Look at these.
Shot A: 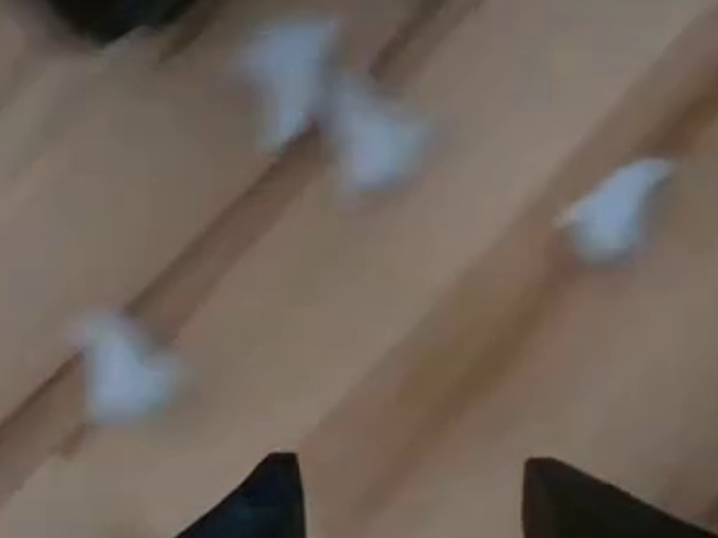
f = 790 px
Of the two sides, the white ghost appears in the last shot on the right.
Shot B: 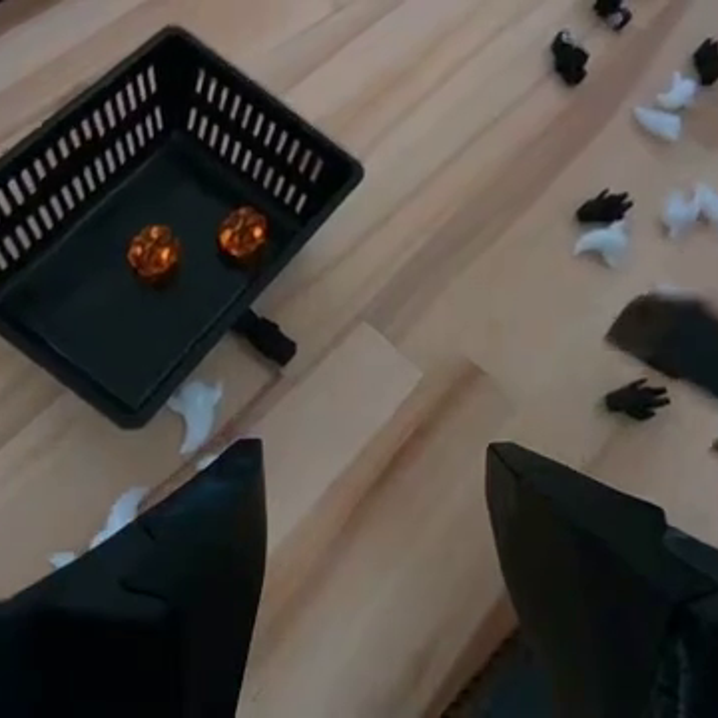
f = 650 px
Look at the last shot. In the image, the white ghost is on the left.
